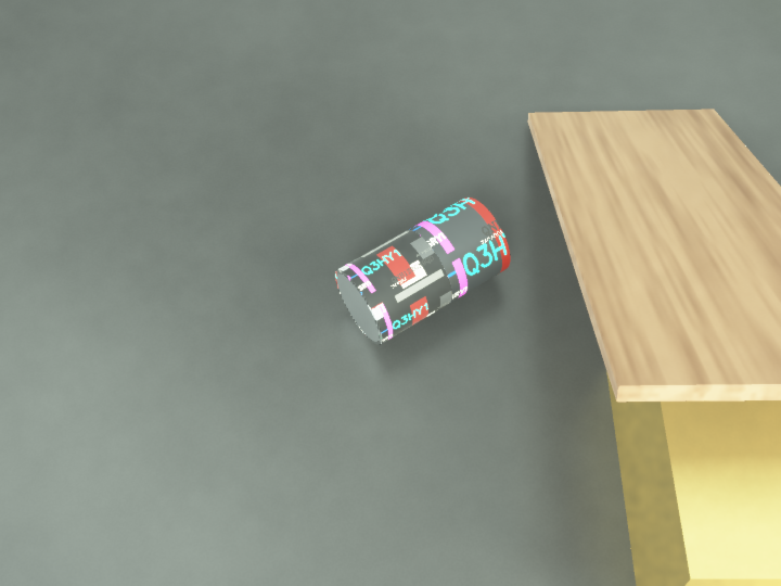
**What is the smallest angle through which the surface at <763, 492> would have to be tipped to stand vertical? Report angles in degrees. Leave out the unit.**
90

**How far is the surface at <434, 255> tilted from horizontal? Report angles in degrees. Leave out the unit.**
20

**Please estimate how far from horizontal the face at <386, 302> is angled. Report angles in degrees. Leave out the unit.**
42

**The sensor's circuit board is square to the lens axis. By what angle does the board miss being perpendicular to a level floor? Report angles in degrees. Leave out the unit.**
57

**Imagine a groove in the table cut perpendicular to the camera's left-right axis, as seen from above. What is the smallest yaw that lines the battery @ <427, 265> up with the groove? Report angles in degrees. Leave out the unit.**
59

